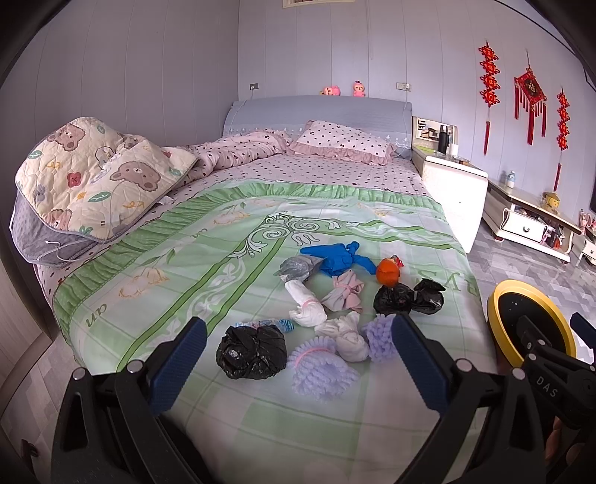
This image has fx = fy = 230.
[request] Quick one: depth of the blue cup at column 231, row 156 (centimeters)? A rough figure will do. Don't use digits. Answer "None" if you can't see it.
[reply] None
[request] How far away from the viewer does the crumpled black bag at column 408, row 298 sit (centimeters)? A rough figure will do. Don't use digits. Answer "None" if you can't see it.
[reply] thirty-three centimetres
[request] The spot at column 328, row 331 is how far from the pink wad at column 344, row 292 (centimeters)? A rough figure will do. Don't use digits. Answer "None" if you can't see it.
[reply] eight centimetres
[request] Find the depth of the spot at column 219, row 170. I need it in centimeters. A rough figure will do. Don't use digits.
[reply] one hundred thirty-two centimetres
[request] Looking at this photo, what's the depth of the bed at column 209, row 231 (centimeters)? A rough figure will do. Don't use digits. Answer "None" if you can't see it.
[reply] sixty centimetres
